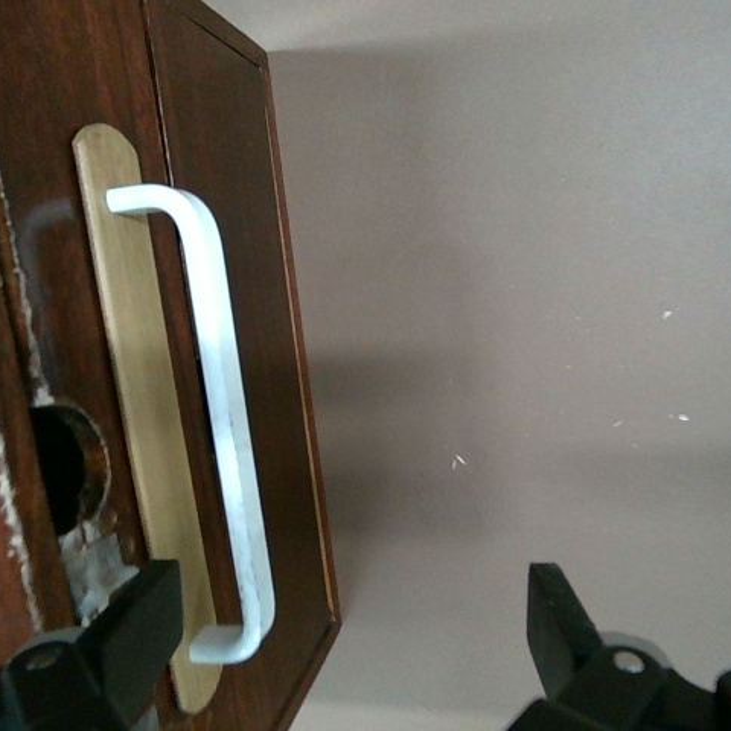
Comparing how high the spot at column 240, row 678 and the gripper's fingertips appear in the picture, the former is lower.
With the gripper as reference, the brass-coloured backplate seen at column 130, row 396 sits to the left.
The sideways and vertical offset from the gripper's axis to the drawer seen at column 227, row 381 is 4.3 cm left and 5.6 cm up.
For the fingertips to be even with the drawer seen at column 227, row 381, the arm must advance 3.3 cm.
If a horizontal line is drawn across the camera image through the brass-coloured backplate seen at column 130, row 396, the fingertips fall below it.
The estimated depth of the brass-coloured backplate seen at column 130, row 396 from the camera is 19.0 cm.
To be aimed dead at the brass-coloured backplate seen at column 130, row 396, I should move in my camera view up.
